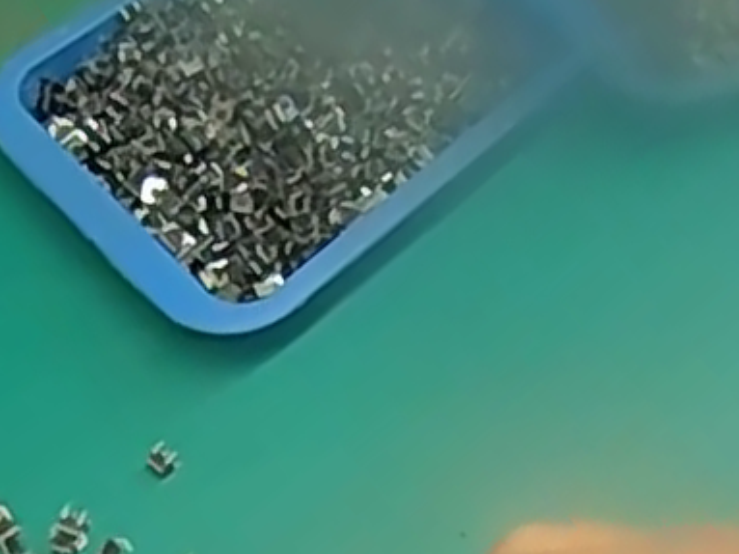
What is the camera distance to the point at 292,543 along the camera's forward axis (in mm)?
313

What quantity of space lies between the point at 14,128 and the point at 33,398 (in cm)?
7.8

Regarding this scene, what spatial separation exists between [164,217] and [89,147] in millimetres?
34

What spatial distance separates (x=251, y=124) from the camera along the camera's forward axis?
347 mm

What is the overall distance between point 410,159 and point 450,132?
0.73 inches

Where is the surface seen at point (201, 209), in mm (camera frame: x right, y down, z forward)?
(-46, -18, 339)

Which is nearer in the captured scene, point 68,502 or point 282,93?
point 68,502

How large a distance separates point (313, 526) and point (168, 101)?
0.126 metres

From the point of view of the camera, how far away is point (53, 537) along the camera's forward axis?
312mm

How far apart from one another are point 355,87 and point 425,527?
0.125 metres

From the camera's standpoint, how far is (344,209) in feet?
1.123

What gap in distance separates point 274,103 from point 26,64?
7.7cm

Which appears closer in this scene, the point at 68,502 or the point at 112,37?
the point at 68,502

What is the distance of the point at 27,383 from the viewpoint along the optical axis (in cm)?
33.4

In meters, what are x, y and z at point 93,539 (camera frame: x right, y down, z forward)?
(-0.070, 0.067, 0.313)

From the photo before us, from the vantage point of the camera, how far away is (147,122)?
350 millimetres

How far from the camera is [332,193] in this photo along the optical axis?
0.343m

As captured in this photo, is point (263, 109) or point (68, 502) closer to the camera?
point (68, 502)

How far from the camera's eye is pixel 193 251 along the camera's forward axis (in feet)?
1.103

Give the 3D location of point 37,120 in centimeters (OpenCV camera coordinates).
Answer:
(-9.7, -4.5, 36.1)

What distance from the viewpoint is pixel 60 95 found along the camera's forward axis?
1.204ft
